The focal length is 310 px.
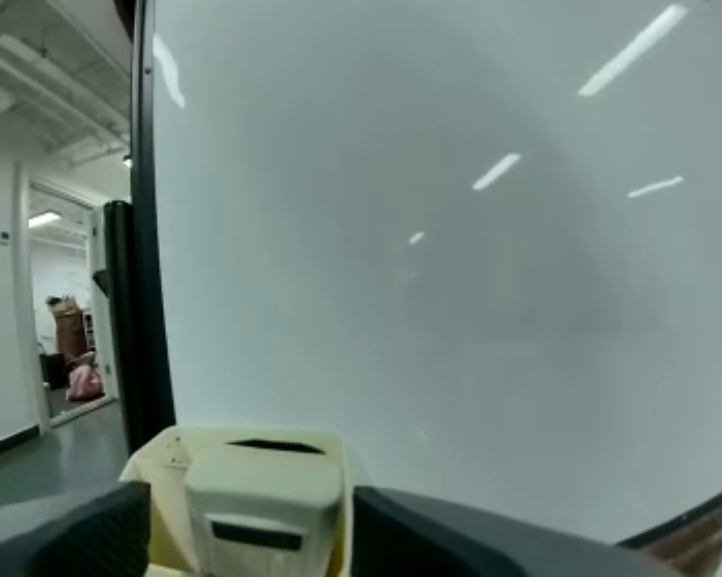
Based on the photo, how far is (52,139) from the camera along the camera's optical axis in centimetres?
161.8

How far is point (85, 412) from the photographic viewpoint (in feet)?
5.940

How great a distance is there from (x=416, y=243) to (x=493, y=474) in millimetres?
168

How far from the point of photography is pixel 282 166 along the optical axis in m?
0.200

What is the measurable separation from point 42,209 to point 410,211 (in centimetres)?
341.4

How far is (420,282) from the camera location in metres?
0.206

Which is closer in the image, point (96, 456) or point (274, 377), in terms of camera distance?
point (274, 377)

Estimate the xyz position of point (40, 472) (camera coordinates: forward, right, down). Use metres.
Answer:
(0.867, -1.597, 0.964)

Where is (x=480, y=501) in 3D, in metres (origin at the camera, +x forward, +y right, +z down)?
(0.205, 0.097, 0.148)

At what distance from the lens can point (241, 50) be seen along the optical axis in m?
0.201

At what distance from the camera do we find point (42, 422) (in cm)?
129.3

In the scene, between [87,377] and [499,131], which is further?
[87,377]

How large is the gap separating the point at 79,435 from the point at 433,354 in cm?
244.8

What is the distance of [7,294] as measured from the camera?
1.184m

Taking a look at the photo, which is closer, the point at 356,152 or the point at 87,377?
the point at 356,152

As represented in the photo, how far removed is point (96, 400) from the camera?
6.949 feet

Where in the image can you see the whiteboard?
[474,178]

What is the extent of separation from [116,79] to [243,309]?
2568mm
